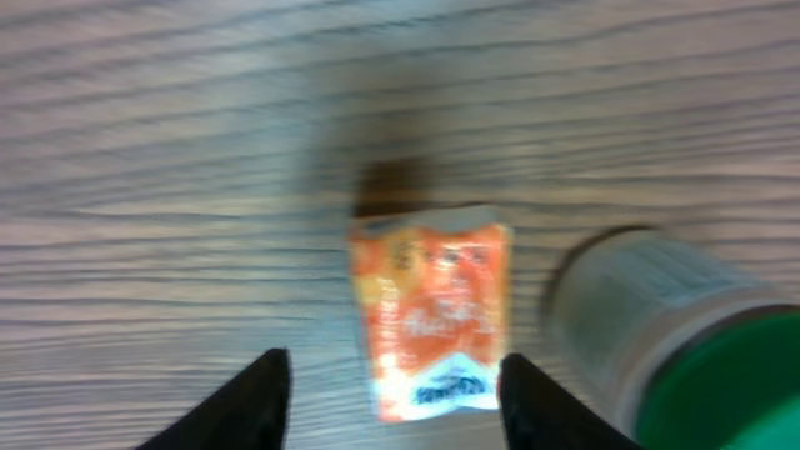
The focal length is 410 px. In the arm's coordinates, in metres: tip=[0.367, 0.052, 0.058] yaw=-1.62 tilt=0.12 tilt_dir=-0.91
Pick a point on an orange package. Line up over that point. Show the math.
Orange package: pixel (431, 254)
Spot straight below the gripper: (387, 304)
Error right in the picture ≈ 0.013 m
Error up in the picture ≈ 0.017 m
Picture right, in the arm's axes = (cos(yaw), sin(yaw)) = (cos(-1.62), sin(-1.62)) = (-0.049, -0.999)
Picture up, in the arm's axes = (-sin(yaw), cos(yaw)) = (0.999, -0.049)
Move = error right · picture right + error up · picture up = 0.013 · (-0.049, -0.999) + 0.017 · (0.999, -0.049) = (0.016, -0.014) m
Goal = tip + move = (0.367, 0.052) + (0.016, -0.014) = (0.383, 0.038) m
Distance to move = √(0.016² + (-0.014)²) = 0.021 m
Already lined up (within 0.02 m)? 0.021 ≥ 0.02, so no
